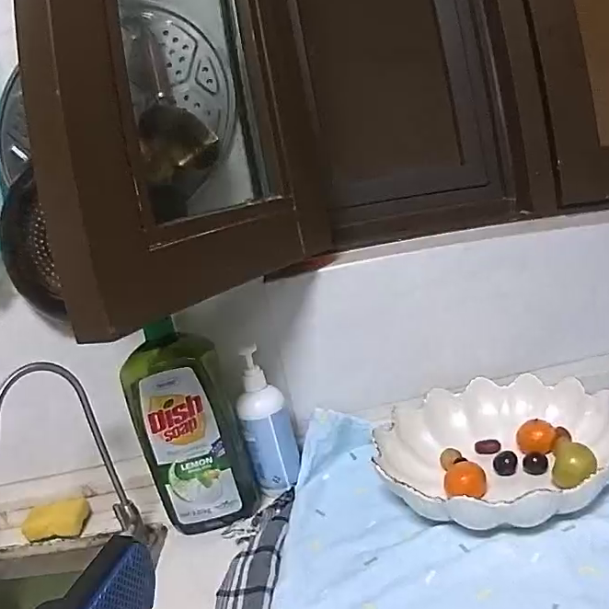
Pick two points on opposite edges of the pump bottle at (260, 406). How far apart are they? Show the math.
Actual size ≈ 16.9 cm
Endpoints: (245, 354), (286, 490)
Size in pixels = √((286 − 245)² + (490 − 354)²) = 142 px
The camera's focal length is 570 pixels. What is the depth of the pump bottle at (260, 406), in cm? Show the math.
Depth = focal length × actual size / size in pixels = 570 × 16.9 / 142 = 67.8 cm
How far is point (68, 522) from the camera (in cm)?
64.5
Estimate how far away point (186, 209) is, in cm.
58.6
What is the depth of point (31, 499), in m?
0.681
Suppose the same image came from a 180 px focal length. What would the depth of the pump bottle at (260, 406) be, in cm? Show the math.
Depth = focal length × actual size / size in pixels = 180 × 16.9 / 142 = 21.4 cm
